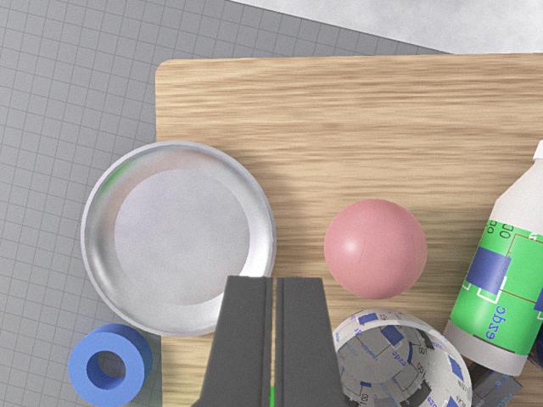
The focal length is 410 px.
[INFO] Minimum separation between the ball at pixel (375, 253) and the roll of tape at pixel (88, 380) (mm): 162
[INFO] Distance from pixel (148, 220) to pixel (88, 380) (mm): 134
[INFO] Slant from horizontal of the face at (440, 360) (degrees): 77
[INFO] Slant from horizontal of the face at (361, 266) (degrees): 25
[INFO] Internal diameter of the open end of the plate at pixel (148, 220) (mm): 146
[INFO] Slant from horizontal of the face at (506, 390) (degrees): 0
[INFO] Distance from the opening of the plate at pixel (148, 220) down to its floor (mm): 12
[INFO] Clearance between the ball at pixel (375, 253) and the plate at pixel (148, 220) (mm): 37
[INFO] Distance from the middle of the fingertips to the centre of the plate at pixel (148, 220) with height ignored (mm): 86
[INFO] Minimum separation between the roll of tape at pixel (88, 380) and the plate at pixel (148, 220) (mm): 12
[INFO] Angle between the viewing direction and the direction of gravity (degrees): 5
